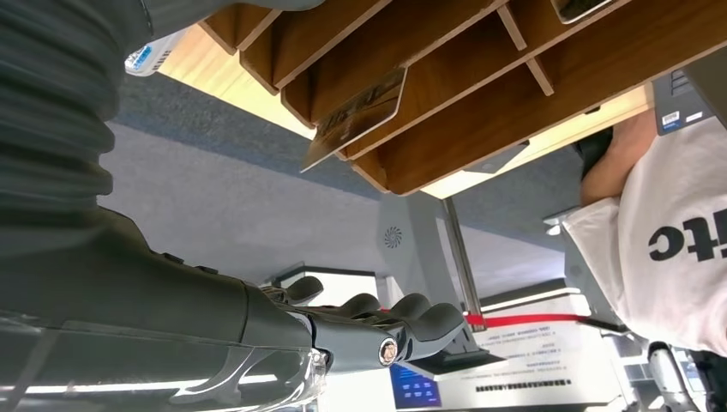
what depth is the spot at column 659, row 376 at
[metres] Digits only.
1.490
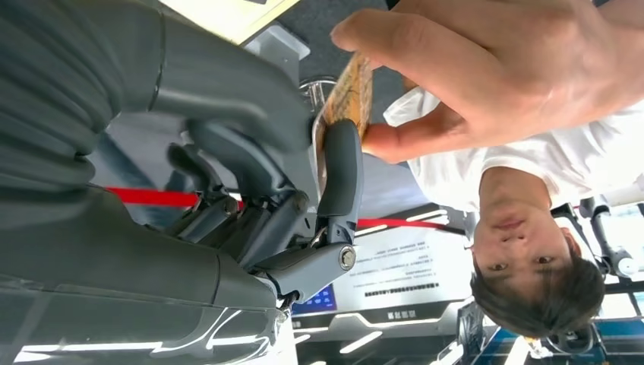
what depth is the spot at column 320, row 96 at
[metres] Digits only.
2.193
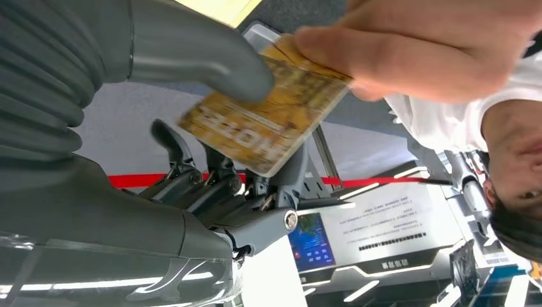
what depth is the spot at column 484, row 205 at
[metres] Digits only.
1.415
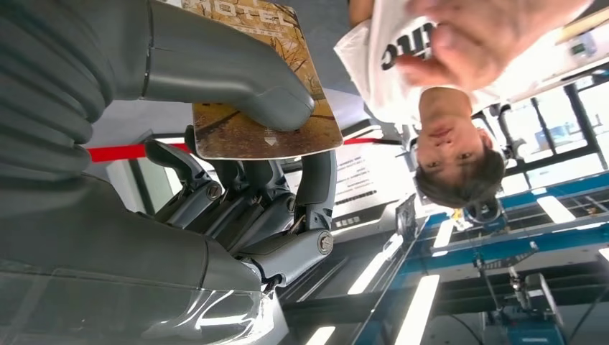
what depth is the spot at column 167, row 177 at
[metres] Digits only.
3.427
